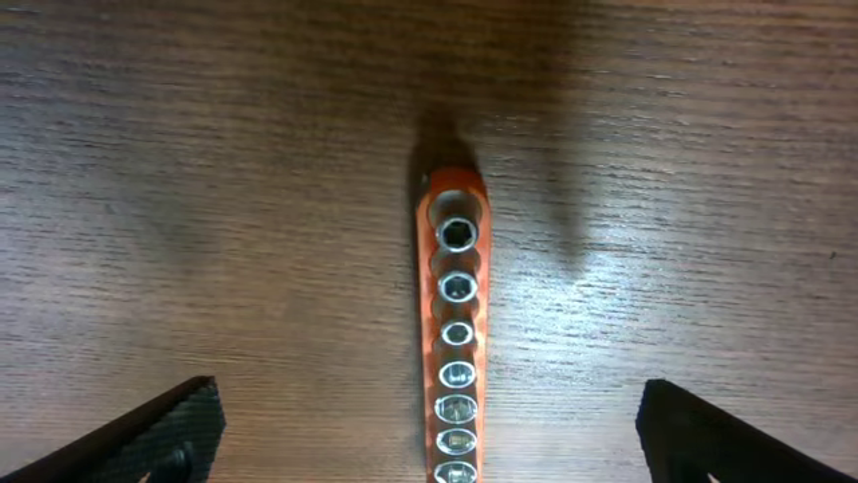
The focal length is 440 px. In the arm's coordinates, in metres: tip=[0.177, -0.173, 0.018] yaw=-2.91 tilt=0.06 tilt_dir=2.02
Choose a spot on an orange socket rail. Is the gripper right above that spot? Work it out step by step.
Orange socket rail: at (456, 334)
Where the gripper would land: (423, 350)
Gap right in the image ≈ 0.008 m
Gap up in the image ≈ 0.008 m
Image right, in the arm's axes = (cos(yaw), sin(yaw)) = (cos(-2.91), sin(-2.91)) = (-0.973, -0.230)
Image up, in the arm's axes = (-sin(yaw), cos(yaw)) = (0.230, -0.973)
Move = gap right × image right + gap up × image up = 0.008 × (-0.973, -0.230) + 0.008 × (0.230, -0.973) = (-0.006, -0.010) m
New position = tip + move = (0.177, -0.173) + (-0.006, -0.010) = (0.171, -0.183) m
Distance to move = √((-0.006)² + (-0.010)²) = 0.012 m
Lined up (within 0.02 m)? 0.012 < 0.02, so yes
